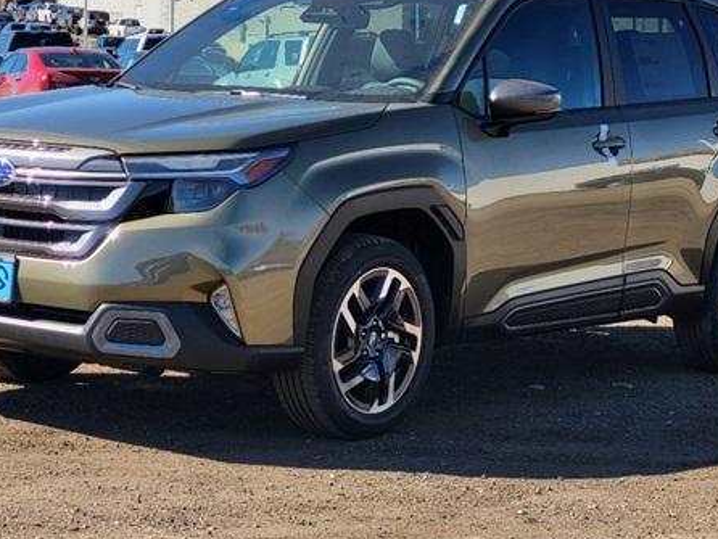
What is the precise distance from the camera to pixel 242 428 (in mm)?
7383

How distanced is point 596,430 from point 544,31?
5.92 ft

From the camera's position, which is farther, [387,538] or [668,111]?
[668,111]

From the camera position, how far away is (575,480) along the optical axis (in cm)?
678

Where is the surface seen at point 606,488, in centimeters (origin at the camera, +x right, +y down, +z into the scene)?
(91, 81, 668)

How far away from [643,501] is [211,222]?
1.85 m

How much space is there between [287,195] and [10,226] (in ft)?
3.42

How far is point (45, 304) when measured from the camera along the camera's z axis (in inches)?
261

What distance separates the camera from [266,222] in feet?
21.6

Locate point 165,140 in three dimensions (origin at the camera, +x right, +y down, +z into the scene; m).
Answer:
(-0.71, -0.47, 6.60)

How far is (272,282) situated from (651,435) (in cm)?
198

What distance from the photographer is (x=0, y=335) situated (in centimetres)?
672

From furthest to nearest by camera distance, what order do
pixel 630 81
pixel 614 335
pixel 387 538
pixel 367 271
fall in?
pixel 614 335, pixel 630 81, pixel 367 271, pixel 387 538

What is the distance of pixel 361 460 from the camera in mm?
6879

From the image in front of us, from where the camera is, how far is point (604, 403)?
27.2 ft

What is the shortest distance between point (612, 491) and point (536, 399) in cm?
168

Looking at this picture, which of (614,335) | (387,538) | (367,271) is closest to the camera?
(387,538)

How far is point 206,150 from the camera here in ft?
21.6

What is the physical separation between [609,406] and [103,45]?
57.0 metres

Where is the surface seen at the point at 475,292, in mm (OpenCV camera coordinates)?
(485, 94, 7489)

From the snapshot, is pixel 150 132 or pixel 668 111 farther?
pixel 668 111

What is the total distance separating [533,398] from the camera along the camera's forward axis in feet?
27.3
